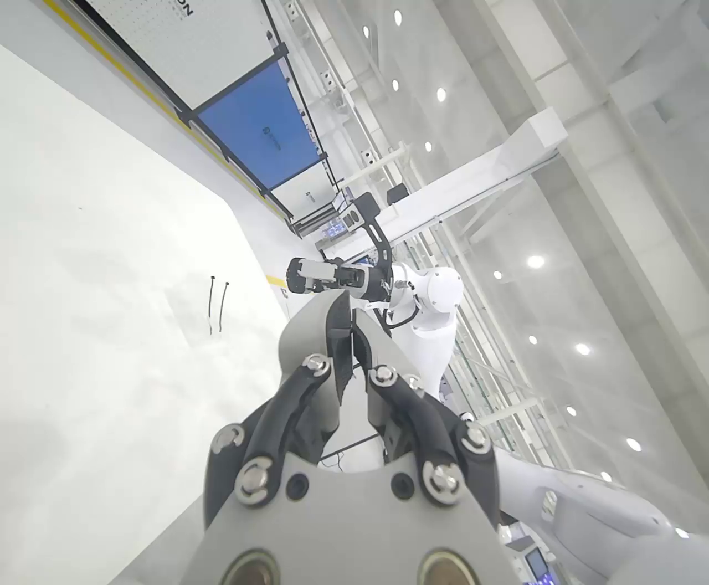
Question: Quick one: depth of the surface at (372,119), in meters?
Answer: 3.878 meters.

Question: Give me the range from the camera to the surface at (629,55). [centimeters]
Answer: 218.0 centimeters.

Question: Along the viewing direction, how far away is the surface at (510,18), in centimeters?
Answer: 252.4 centimeters.

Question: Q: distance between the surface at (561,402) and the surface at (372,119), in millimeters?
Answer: 5183 millimeters.

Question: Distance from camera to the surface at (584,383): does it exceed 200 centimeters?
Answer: Yep.

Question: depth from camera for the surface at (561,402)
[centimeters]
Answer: 368.5 centimeters.

